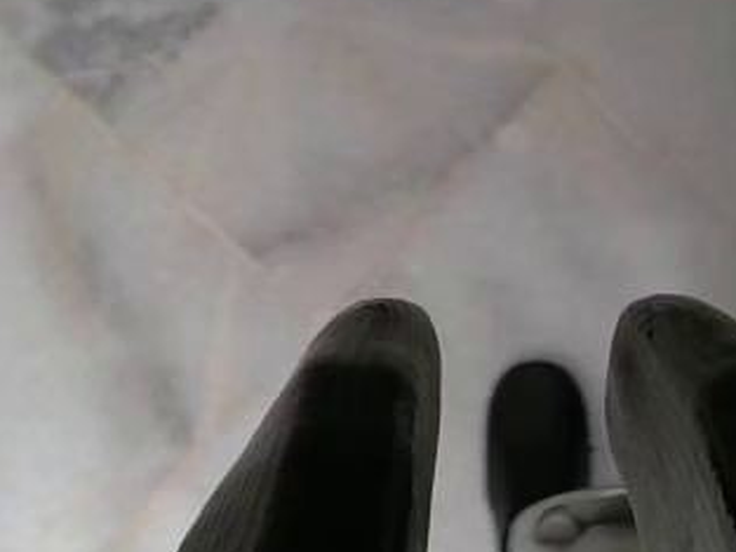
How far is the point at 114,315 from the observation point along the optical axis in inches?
26.78

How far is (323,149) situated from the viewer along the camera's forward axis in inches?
25.84

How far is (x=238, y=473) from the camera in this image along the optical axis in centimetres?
7.2

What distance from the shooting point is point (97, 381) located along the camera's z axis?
2.238 ft

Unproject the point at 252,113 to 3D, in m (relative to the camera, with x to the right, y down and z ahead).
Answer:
(-0.078, -0.111, 0.665)

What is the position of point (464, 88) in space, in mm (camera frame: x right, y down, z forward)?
(66, -127, 641)

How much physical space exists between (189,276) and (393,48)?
21.0 cm

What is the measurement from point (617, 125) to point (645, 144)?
2.3cm

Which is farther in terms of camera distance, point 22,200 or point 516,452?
point 22,200

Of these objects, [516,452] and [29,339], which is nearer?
[516,452]

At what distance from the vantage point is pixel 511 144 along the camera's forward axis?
25.01 inches

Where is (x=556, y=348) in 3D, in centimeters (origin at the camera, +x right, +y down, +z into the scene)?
(12.6, 4.9, 63.0)

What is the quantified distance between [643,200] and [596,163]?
40mm

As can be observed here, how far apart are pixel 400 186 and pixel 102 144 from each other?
21.2 cm

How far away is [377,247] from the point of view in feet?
2.131

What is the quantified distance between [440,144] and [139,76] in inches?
8.49

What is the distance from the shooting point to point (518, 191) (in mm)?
634

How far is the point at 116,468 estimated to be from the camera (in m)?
0.680

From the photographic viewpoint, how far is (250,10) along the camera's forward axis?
2.185ft

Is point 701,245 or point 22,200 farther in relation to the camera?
point 22,200

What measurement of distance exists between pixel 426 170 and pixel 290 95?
0.353 feet
